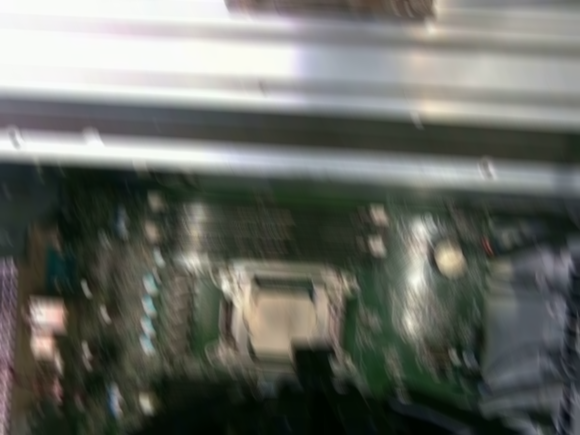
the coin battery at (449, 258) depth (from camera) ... 249 mm
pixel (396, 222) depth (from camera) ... 255 mm
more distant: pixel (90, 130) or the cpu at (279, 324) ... The cpu at (279, 324)
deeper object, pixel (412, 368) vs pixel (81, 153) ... Pixel (412, 368)
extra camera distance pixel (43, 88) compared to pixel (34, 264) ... 37 mm
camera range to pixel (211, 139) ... 104 mm
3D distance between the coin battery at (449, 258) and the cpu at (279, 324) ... 126 mm
